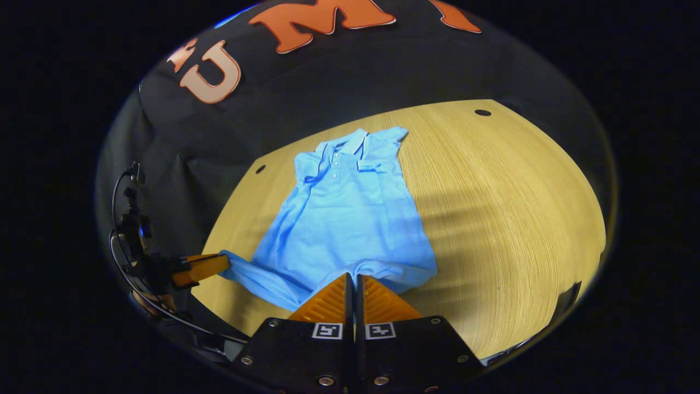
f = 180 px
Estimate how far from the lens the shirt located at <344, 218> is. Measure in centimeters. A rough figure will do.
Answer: 28
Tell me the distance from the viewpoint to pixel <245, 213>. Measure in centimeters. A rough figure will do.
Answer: 45
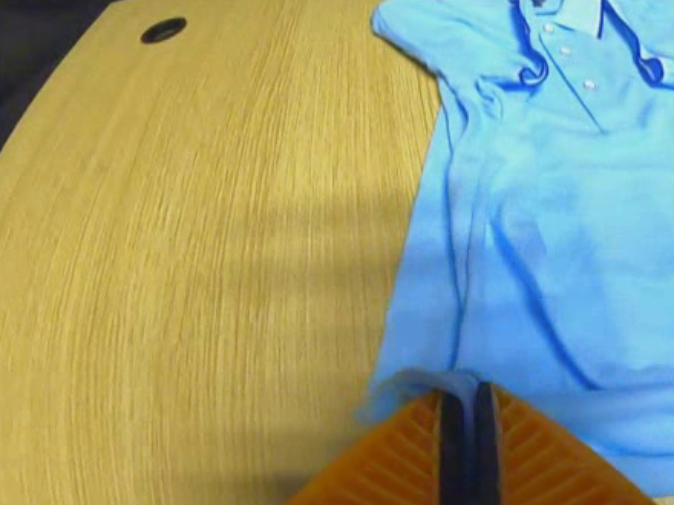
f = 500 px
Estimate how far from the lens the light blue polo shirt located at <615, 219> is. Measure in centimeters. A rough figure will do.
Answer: 25
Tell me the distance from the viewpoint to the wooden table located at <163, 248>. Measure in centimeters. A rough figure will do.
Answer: 32
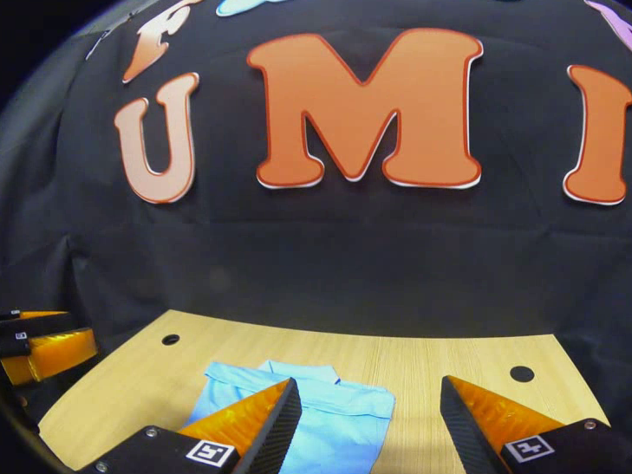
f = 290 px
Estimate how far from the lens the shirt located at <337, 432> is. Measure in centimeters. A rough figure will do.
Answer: 31
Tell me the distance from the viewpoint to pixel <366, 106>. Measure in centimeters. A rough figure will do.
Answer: 37
